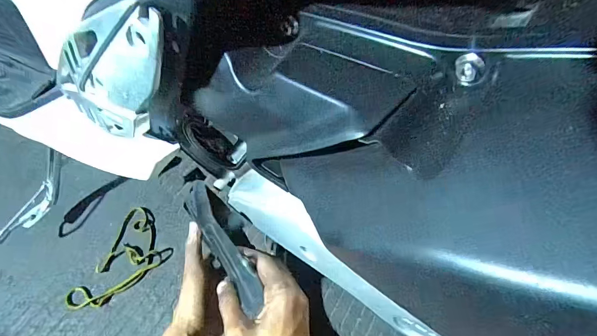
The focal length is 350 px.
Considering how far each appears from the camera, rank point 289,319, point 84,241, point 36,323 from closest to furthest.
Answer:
point 289,319 < point 36,323 < point 84,241

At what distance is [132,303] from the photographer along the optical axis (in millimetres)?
583

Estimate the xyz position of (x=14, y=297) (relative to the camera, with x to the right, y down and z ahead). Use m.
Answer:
(-0.486, 0.222, 0.594)

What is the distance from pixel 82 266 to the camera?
622 millimetres

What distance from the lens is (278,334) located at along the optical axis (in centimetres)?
29.0

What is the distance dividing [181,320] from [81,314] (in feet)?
1.00

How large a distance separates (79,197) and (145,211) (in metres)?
0.14

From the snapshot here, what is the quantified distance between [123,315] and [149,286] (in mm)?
57

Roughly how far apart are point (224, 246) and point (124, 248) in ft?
1.30

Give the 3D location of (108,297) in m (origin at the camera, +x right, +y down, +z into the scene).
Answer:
(-0.325, 0.221, 0.591)

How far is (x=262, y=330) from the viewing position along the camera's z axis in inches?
11.48

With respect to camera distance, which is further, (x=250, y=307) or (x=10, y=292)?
(x=10, y=292)

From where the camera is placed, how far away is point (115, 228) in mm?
658

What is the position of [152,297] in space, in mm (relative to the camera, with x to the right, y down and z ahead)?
(-250, 221, 592)

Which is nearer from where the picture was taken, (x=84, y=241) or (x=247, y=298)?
(x=247, y=298)

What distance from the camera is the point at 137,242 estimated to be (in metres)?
0.64

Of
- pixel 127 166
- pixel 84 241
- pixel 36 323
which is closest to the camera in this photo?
pixel 127 166

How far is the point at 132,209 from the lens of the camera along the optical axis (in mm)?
676

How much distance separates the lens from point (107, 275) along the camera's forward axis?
0.61 m

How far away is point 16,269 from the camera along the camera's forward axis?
617 mm

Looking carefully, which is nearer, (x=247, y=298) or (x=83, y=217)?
(x=247, y=298)

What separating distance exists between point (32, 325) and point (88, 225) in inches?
7.11

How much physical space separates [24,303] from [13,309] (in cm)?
1.7
